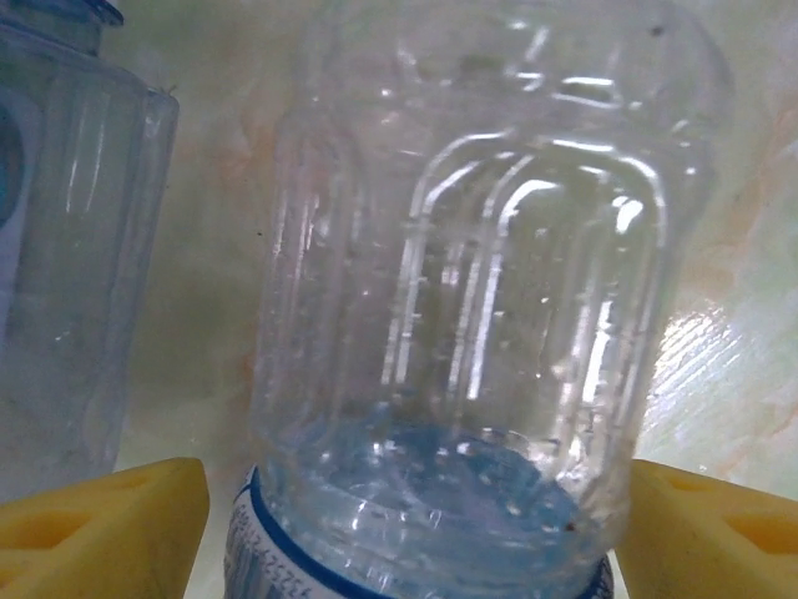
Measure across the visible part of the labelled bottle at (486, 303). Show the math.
Actual size ~ 9.2 cm
Endpoints: (266, 277), (661, 325)
Size in the image = sqrt((661 - 266)**2 + (325 - 277)**2) = 398 px
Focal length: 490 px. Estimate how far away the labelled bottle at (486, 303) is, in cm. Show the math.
Distance from the camera = focal length * actual size / size in the image = 490 * 9.2 / 398 = 11.3 cm
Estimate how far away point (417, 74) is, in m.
0.103
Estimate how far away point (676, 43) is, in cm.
10.4
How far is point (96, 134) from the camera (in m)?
0.103
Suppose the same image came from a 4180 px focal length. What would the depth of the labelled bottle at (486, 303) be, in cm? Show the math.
Distance from the camera = focal length * actual size / size in the image = 4180 * 9.2 / 398 = 96.6 cm
